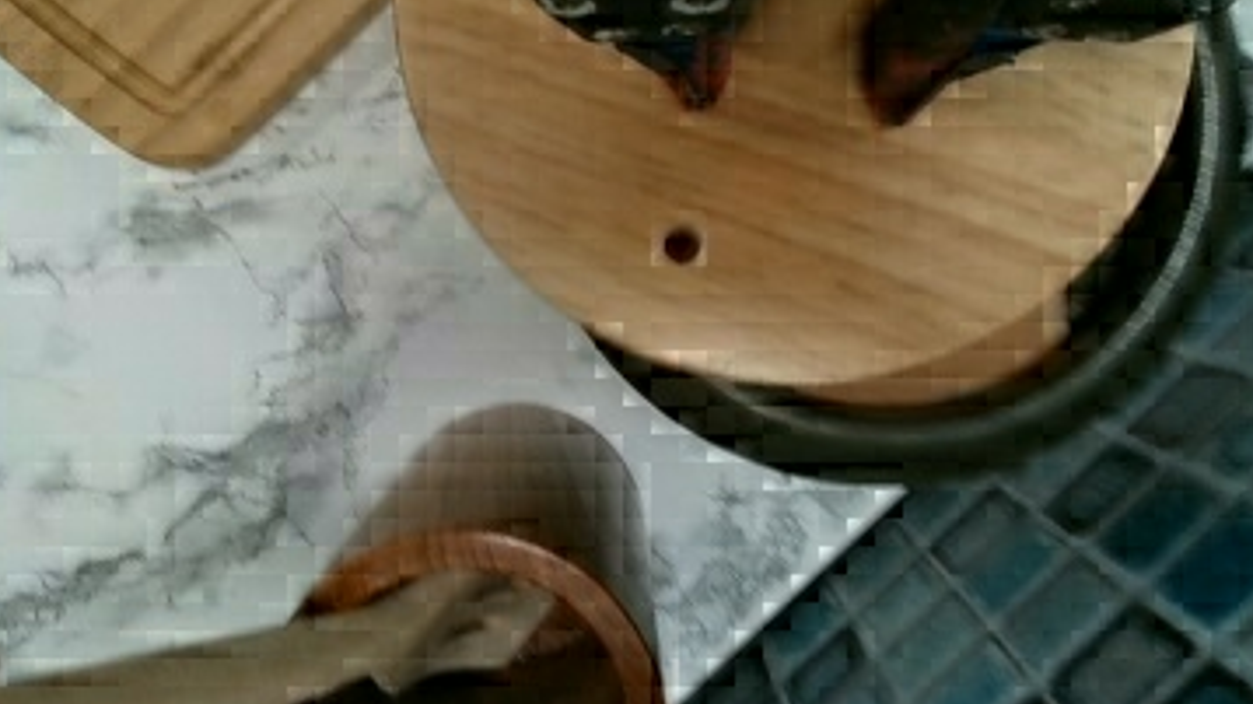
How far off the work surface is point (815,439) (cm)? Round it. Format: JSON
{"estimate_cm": 14}

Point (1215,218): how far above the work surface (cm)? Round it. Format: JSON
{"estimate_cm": 14}

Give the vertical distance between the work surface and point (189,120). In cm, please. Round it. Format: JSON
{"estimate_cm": 2}

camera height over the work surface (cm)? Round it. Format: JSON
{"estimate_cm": 37}

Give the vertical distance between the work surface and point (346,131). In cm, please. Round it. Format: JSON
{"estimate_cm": 0}

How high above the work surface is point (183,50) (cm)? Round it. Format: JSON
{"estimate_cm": 2}

